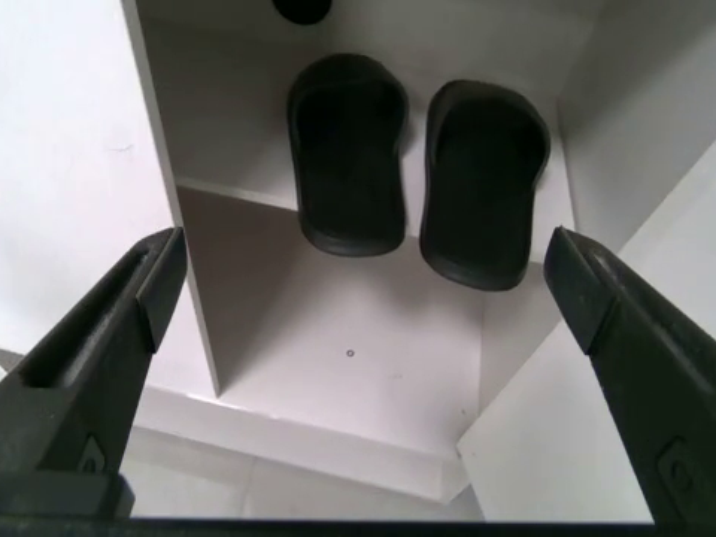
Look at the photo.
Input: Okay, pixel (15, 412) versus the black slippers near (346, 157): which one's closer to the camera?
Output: Pixel (15, 412) is the nearer one.
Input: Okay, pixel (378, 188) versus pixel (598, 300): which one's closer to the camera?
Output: Pixel (598, 300) is the nearer one.
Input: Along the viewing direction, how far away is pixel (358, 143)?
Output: Roughly 0.30m.
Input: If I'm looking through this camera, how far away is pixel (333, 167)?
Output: 0.30m.
